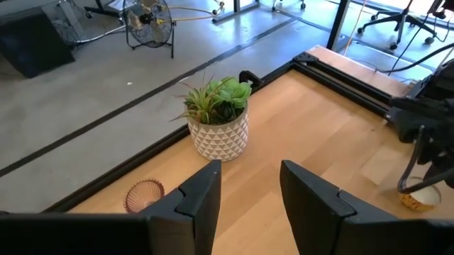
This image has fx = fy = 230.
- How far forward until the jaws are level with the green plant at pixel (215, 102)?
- That'd be 32.5 cm.
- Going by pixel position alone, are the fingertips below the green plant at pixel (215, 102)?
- Yes.
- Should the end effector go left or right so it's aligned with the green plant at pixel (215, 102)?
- Left, as far as I can tell.
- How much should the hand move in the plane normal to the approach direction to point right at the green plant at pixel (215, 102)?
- Go 3.7 cm to the left and 4.3 cm down.
